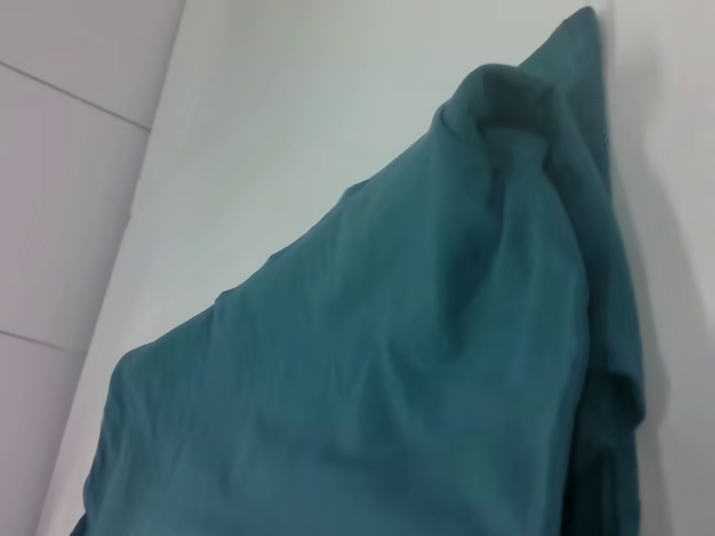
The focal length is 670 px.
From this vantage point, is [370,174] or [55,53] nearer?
[370,174]

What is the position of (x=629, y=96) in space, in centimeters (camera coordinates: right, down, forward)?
(10.0, -6.6, 25.8)

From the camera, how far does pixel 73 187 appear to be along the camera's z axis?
1.062 meters

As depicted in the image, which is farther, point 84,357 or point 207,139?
point 84,357

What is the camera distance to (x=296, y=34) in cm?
62.8

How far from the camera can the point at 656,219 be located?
23.0 cm

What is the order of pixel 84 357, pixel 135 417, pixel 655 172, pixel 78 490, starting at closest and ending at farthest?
pixel 655 172 < pixel 135 417 < pixel 78 490 < pixel 84 357

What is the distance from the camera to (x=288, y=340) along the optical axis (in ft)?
1.360

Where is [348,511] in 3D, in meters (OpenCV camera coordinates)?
(-0.007, 0.110, 0.309)

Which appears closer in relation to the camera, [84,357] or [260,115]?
[260,115]

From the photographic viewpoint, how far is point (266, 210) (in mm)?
541

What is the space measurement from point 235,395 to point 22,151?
76.1 centimetres

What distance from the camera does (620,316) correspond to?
22.3 cm

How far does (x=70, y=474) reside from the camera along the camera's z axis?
0.810m

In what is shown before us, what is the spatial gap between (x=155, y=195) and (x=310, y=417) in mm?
648

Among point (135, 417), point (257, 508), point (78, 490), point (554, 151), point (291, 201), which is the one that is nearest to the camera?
point (554, 151)

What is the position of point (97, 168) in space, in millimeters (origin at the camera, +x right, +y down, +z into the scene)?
(-425, -165, 1090)

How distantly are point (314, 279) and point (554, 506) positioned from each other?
8.76 inches

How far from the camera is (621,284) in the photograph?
22.8cm

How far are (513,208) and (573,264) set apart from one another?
0.042 meters

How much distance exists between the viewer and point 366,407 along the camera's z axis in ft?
1.045

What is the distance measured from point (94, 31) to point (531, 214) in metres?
1.069

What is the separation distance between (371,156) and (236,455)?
0.675 feet
